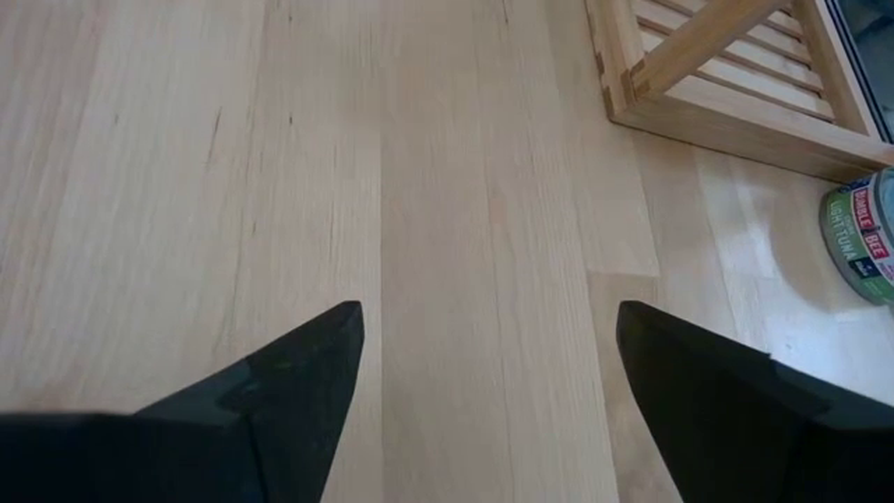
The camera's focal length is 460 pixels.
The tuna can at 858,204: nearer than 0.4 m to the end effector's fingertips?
yes
